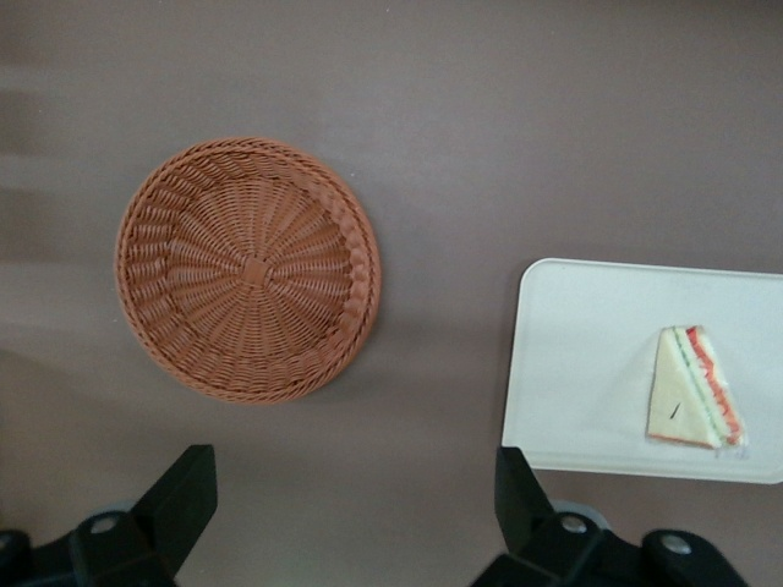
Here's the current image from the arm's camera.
To aim at the basket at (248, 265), where should the TCP go, across and up or down? Tell me briefly. Go 15.6 cm left and 2.6 cm up.
The basket is how far from the camera? Tell me briefly. The depth is 55.5 cm.
